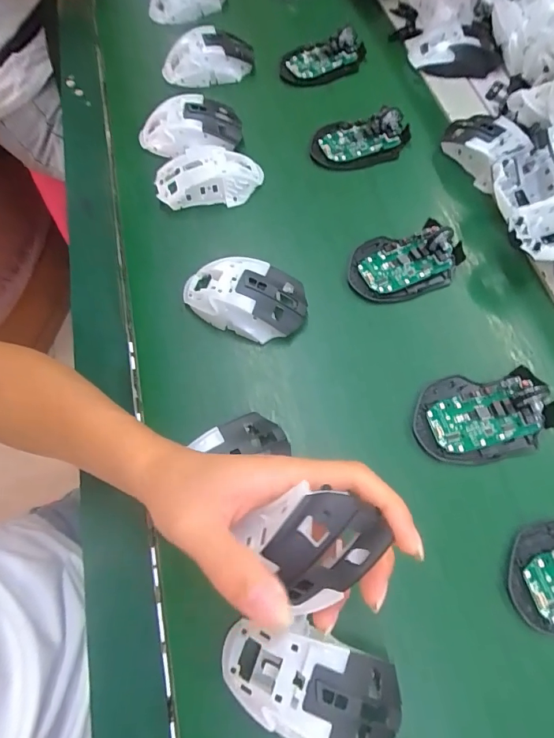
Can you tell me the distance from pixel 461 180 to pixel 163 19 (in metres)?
0.489

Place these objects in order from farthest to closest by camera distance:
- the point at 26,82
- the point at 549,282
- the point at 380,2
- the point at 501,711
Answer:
the point at 26,82 → the point at 380,2 → the point at 549,282 → the point at 501,711

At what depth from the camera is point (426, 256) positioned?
41.7 centimetres

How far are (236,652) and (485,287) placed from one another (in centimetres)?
42.2

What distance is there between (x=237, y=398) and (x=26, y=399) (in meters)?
0.162

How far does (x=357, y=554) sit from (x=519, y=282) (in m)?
0.371

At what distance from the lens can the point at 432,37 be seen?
539 millimetres

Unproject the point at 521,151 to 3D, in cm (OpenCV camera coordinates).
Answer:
(24.6, -21.9, 42.6)

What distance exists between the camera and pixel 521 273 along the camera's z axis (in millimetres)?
443

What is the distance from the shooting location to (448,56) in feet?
1.704

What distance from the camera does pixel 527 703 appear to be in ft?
1.100

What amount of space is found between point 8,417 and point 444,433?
333mm

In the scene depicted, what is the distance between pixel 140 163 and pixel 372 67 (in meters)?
0.461

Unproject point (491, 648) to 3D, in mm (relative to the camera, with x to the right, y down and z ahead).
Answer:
(177, 231, 350)

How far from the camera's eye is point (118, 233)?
0.453 meters

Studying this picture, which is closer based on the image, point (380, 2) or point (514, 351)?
point (514, 351)

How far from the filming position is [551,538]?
1.042 ft

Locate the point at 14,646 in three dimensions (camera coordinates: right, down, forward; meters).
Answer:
(-0.203, 0.215, 0.328)

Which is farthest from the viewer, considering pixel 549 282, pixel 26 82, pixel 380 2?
pixel 26 82

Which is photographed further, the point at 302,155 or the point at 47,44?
the point at 47,44

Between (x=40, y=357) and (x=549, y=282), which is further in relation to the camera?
(x=549, y=282)

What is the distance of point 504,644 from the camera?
0.348 metres

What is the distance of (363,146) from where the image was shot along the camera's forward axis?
0.483m
